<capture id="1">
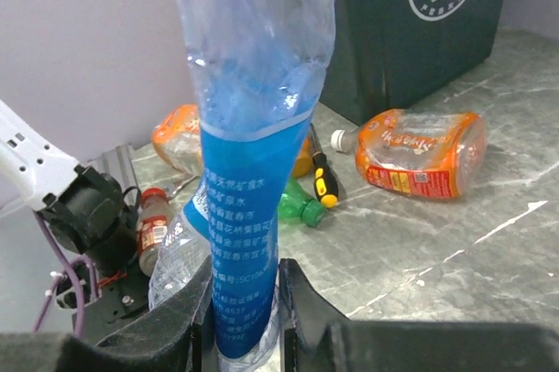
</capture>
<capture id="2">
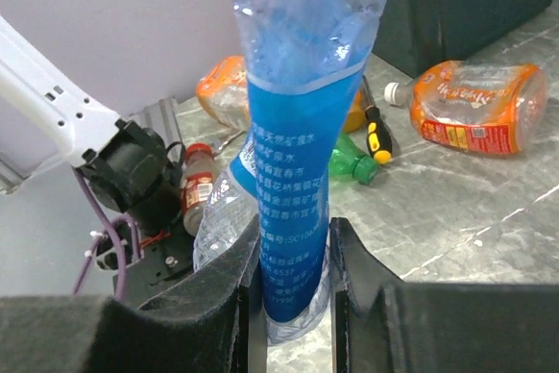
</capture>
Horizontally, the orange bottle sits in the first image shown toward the right.
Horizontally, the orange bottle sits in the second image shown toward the right.
